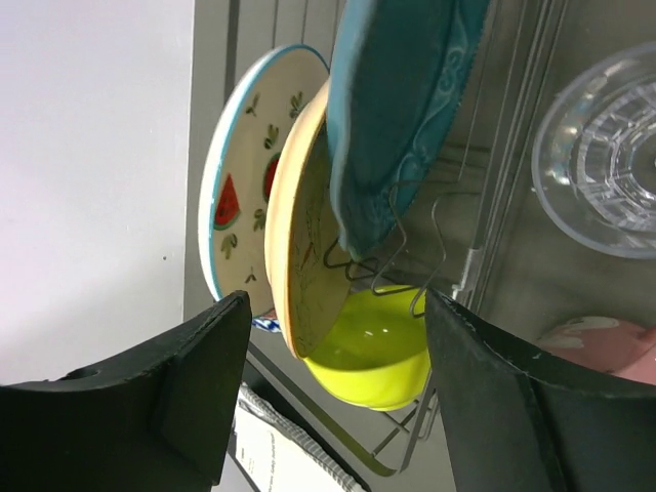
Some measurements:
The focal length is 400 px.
### The gripper must shift which way to line up with the lime-green bowl at (372, 363), left or right?
I'm going with right.

### fingers to the peach floral plate at (270, 96) how far
It's 17.6 cm.

### Does the TCP fall short of the lime-green bowl at (372, 363) after 1.2 cm along its heading?
yep

### How long is a straight line from the fingertips to the rack at (432, 250)?
I'd put it at 21.2 cm.

